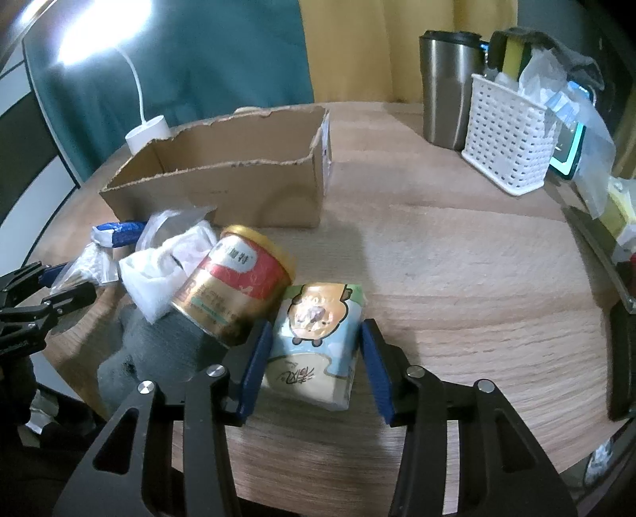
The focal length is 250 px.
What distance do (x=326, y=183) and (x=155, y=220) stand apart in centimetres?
16.4

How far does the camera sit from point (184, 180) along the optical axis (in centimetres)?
17.1

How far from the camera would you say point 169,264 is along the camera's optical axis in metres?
0.135

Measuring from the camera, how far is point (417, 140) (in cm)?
29.8

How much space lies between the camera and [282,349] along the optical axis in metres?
0.114

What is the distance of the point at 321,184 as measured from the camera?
0.196m

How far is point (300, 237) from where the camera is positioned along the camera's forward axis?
203 millimetres

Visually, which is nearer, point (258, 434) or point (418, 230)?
point (258, 434)

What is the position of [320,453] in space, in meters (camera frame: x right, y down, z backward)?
(0.002, 0.107, -0.104)

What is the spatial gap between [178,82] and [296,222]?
53.0 cm

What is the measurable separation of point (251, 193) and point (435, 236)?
0.153 m

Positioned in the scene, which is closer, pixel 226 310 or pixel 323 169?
pixel 226 310

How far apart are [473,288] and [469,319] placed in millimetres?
26

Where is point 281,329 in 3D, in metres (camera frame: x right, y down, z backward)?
(-0.019, 0.036, -0.122)

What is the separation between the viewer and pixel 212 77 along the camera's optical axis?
393mm

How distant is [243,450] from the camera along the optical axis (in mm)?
106

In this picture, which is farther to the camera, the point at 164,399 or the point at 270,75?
the point at 270,75

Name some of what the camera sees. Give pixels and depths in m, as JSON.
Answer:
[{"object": "wooden table", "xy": [456, 278], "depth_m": 0.160}, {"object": "grey cloth", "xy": [158, 350], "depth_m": 0.115}, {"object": "tissue pack", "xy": [318, 341], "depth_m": 0.111}, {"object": "white cloth", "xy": [167, 271], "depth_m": 0.131}]
